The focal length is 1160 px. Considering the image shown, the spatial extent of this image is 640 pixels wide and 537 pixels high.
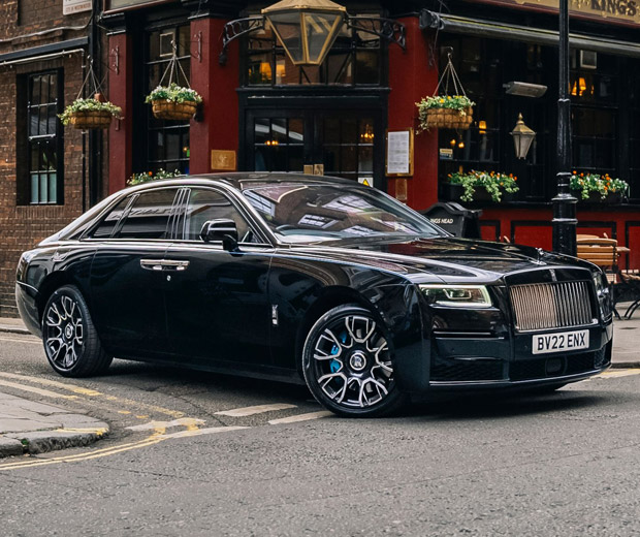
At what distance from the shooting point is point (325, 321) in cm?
708

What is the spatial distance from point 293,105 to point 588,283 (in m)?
9.52

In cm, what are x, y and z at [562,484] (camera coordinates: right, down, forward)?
(105, 94, 504)

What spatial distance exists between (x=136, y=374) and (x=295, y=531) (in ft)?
17.2

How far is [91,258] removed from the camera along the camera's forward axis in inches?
352

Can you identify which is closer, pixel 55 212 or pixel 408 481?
pixel 408 481

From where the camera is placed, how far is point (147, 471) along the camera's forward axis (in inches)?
221

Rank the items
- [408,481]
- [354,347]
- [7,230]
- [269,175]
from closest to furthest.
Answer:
[408,481] < [354,347] < [269,175] < [7,230]

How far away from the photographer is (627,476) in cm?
518

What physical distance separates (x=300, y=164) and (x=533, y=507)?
12.1 meters

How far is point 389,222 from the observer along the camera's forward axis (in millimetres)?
8148

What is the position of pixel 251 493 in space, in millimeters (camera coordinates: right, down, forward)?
(-299, 978, 5055)

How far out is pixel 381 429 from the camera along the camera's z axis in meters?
6.63

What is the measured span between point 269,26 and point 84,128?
363cm

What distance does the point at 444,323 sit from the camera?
6.67 meters

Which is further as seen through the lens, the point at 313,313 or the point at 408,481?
the point at 313,313

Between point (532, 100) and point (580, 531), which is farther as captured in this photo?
point (532, 100)

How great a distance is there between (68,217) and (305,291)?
13.0 meters

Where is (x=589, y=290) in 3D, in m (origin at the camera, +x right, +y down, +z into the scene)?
(1.71, 0.14, 7.36)

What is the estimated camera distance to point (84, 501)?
195 inches

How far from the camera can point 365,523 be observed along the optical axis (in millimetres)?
4469

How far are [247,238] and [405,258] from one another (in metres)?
1.31

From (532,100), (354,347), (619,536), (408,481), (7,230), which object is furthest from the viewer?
(7,230)
